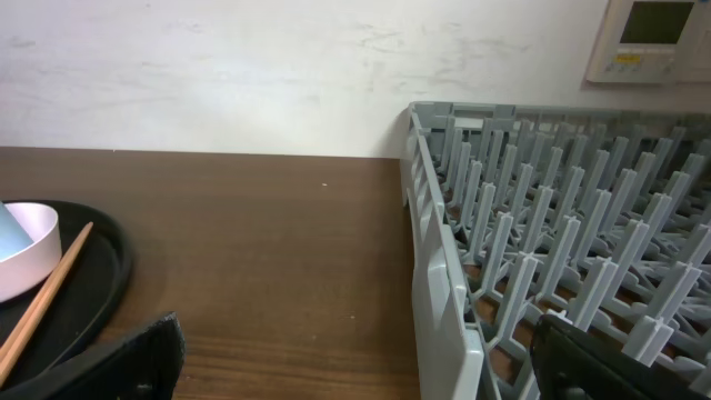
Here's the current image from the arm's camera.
How far apart are the fingertips and the dishwasher rack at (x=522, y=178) in meters? No need to be exact.
0.34
Which side of the fingers is the chopstick on, and how far over in meters? No need to be exact. Count right as positive.
-0.26
